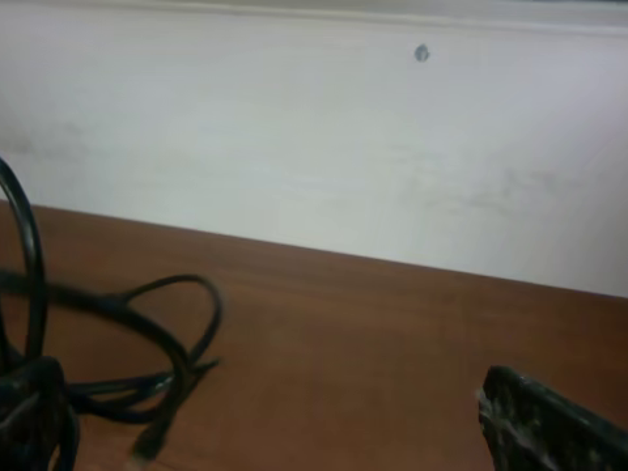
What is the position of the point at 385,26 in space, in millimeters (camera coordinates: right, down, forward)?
(86, -256, 528)

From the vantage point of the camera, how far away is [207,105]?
619mm

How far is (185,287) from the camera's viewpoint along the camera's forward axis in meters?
0.647

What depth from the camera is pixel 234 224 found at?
2.431 feet

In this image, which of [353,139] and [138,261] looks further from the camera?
[138,261]

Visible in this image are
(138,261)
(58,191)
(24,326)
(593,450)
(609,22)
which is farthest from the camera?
(58,191)

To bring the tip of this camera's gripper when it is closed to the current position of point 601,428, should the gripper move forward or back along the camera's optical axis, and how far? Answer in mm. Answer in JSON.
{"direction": "back", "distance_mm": 25}

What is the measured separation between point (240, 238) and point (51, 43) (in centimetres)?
42.1

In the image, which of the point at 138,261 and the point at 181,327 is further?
the point at 138,261

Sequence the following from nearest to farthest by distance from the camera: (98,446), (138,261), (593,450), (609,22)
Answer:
1. (593,450)
2. (98,446)
3. (609,22)
4. (138,261)

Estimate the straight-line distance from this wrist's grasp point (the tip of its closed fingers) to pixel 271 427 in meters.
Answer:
0.430

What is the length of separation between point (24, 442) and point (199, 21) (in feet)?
1.924

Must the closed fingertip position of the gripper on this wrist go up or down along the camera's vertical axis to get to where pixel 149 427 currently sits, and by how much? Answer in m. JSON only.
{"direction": "down", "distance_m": 0.176}

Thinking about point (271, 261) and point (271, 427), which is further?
point (271, 261)

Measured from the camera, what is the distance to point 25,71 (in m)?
0.631

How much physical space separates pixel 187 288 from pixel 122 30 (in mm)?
385

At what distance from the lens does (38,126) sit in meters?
0.686

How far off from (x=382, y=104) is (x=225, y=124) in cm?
23.2

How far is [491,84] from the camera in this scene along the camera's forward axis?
0.549 m

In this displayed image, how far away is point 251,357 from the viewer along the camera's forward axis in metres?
0.554

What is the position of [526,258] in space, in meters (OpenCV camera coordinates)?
(0.328, 0.036, 0.688)

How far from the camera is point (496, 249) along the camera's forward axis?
68.7 centimetres

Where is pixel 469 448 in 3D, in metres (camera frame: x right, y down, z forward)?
(0.170, 0.235, 0.484)

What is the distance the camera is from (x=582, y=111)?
552mm

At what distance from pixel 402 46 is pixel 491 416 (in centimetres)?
52.6

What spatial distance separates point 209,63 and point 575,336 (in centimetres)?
64.4

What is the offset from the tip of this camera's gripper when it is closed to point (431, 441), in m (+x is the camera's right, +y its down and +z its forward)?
(0.138, 0.196, 0.391)
